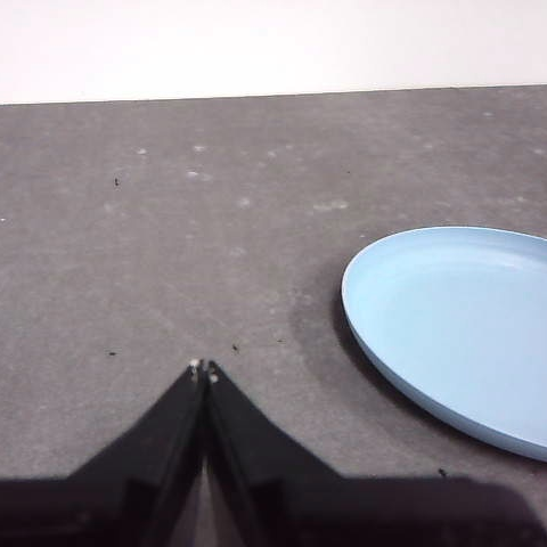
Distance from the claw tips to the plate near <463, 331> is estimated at 9.6 inches.
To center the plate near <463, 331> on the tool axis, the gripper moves 6.2 inches right and 2.8 inches down.
